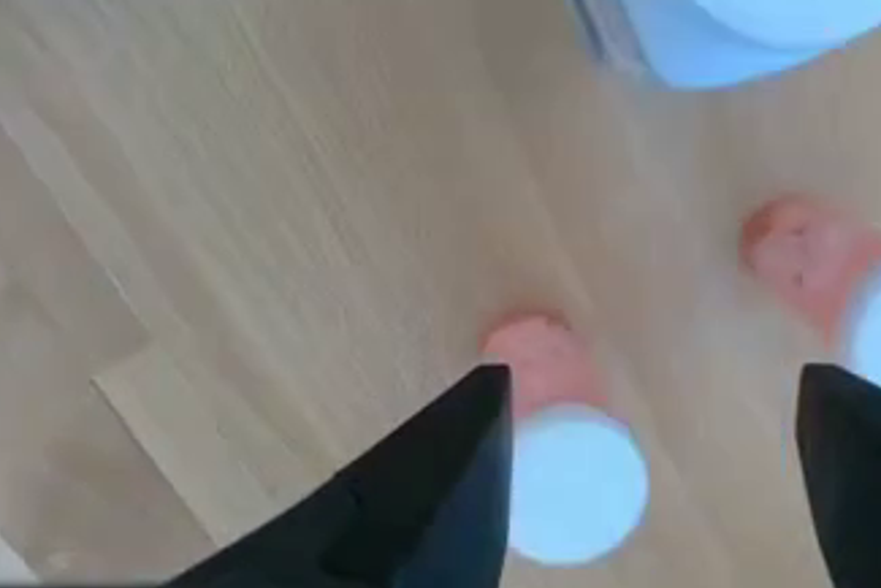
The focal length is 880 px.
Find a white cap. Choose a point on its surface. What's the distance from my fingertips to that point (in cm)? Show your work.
Where the fingertips would meet: pixel (646, 421), depth ≈ 10.9 cm
White cap: pixel (578, 478), depth ≈ 13.9 cm
Ahead = object depth − fingertip depth = 13.9 − 10.9 = 3.0 cm
Right of the fingertips ≈ -0.8 cm
Down from the fingertips ≈ 1.4 cm
Total distance = √(ahead² + right² + down²) = √(3.0² + (-0.8)² + 1.4²) = 3.4 cm
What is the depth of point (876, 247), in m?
0.15
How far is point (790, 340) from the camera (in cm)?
20.6
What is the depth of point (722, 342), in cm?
20.4
